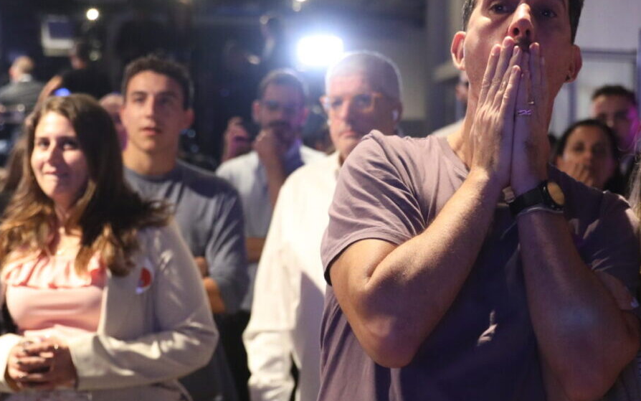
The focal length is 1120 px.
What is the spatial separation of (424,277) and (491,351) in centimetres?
15

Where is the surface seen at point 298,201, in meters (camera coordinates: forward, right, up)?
(3.22, -0.06, 0.00)

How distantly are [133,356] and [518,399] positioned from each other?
1.44 m

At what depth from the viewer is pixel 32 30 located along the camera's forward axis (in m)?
19.0

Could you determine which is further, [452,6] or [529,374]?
[452,6]

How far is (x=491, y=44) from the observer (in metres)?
1.60

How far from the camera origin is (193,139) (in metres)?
6.83

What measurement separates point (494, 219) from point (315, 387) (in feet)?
5.20

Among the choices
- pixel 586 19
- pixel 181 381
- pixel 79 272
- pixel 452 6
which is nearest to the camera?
pixel 79 272

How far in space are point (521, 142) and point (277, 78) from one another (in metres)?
3.20

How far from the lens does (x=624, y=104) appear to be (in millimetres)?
4639

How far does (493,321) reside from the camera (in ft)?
4.97

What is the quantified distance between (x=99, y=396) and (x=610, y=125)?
2.44m

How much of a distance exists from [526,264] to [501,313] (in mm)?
79

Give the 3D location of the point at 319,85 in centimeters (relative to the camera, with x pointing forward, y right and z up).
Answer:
(1652, 0, 169)

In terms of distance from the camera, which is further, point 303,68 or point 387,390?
point 303,68

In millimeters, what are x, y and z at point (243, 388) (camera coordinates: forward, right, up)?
(4529, -301, -749)

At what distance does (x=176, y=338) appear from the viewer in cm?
285

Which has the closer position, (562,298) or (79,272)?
(562,298)

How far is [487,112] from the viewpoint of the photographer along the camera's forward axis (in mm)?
1524

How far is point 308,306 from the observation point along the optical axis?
311 centimetres

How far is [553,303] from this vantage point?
1.47m

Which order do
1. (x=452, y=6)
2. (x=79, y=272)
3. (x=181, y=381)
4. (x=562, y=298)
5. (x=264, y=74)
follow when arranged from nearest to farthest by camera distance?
1. (x=562, y=298)
2. (x=79, y=272)
3. (x=181, y=381)
4. (x=264, y=74)
5. (x=452, y=6)
